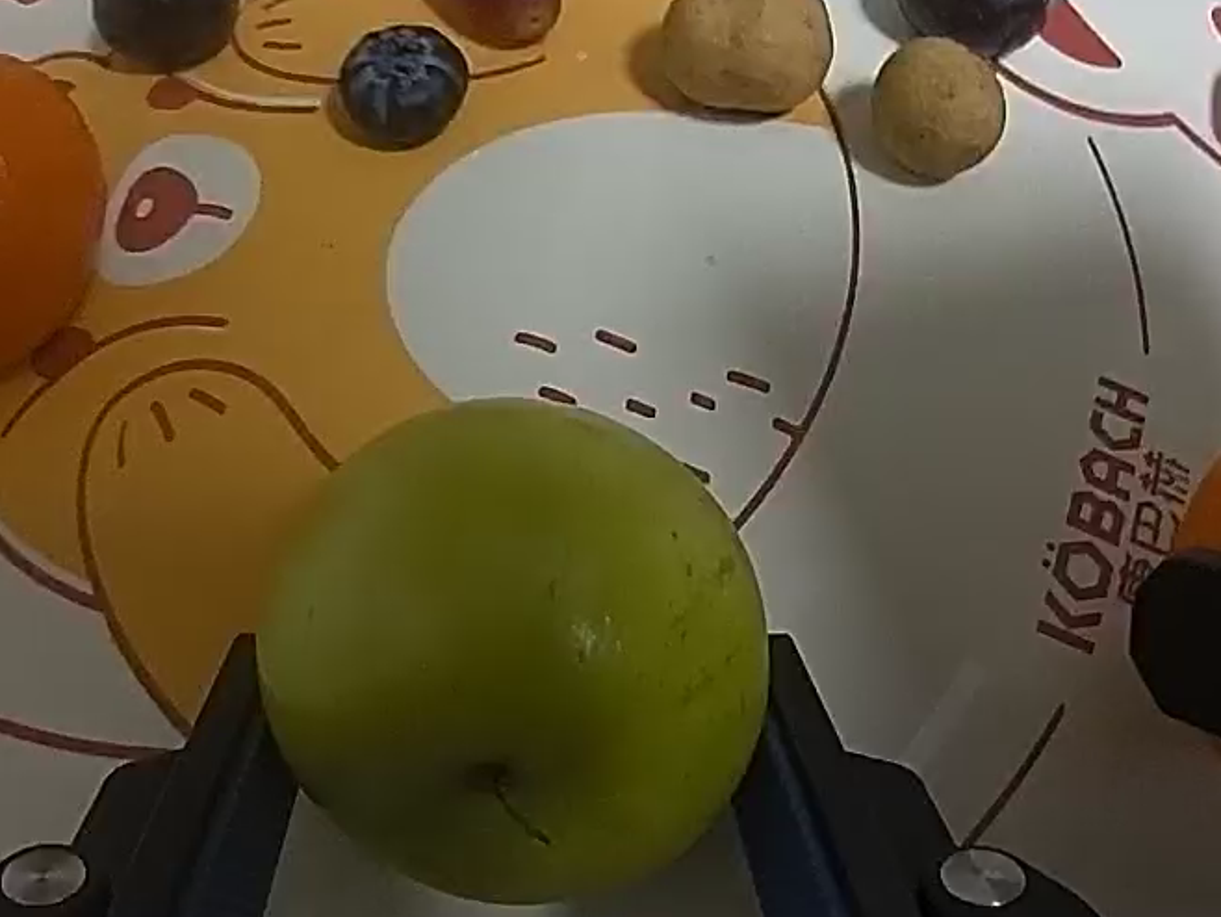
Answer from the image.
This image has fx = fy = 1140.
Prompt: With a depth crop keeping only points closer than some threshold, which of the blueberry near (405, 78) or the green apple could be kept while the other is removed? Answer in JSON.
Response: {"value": "the green apple"}

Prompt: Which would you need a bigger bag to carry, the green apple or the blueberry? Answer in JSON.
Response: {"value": "the green apple"}

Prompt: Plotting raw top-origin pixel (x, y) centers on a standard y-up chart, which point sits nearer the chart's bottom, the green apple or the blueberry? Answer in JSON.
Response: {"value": "the blueberry"}

